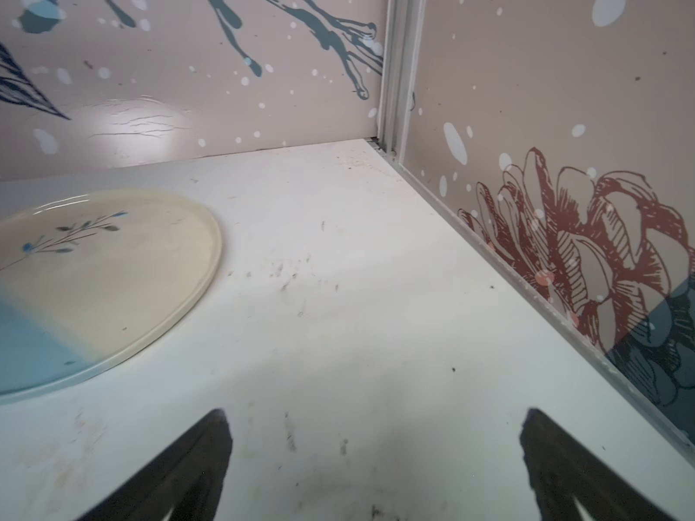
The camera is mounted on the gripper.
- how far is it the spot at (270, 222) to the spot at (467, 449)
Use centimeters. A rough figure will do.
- They're about 26 cm apart.
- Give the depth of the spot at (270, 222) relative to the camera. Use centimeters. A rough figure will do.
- Approximately 32 cm.
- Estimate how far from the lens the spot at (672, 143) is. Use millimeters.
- Approximately 189 mm.
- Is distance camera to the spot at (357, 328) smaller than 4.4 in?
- No
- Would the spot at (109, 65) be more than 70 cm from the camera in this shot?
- No
